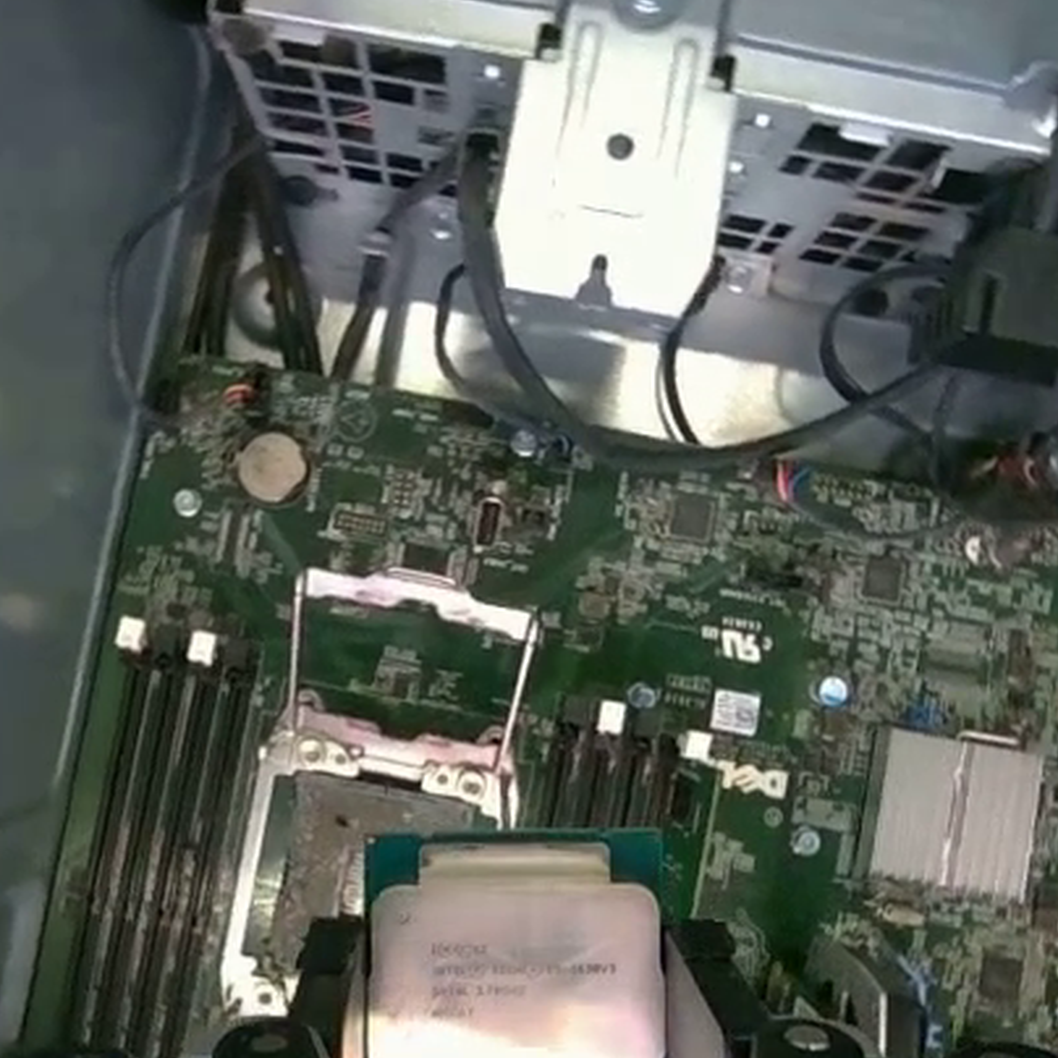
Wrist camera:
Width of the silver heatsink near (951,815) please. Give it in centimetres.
The width across the silver heatsink near (951,815) works out to 4.8 centimeters.

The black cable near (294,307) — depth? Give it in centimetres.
The z-distance from the camera to the black cable near (294,307) is 32.0 centimeters.

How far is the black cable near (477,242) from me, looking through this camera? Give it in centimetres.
The black cable near (477,242) has a depth from the camera of 23.7 centimeters.

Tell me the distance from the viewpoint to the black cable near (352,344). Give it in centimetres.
The camera's distance to the black cable near (352,344) comes out to 32.1 centimeters.

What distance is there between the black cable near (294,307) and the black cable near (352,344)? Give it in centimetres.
The straight-line distance between the black cable near (294,307) and the black cable near (352,344) is 2.1 centimeters.

